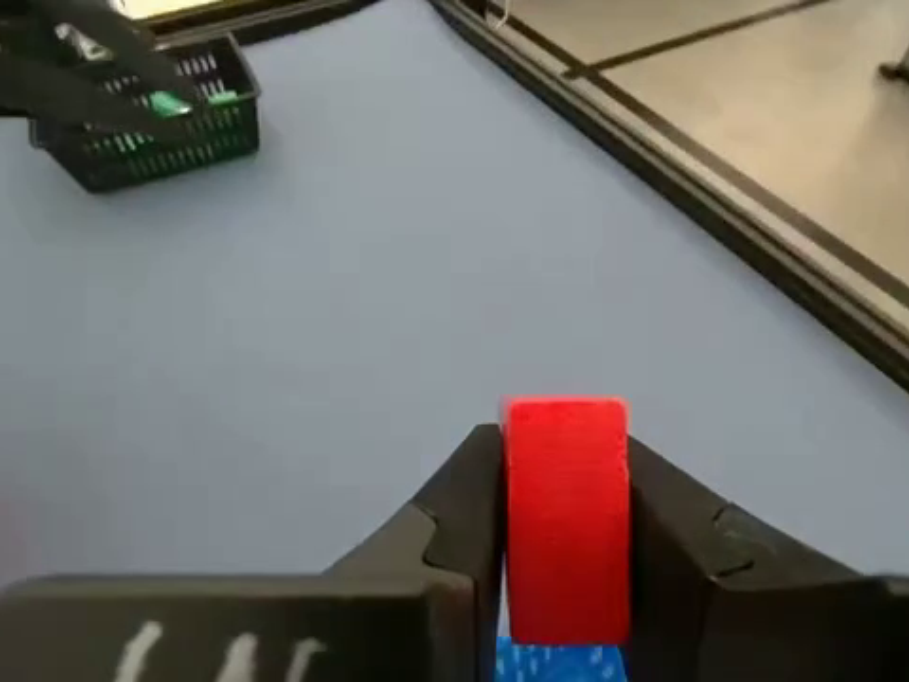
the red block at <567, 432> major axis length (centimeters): 3.0
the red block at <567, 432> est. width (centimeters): 1.6
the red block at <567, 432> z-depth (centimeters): 7.8
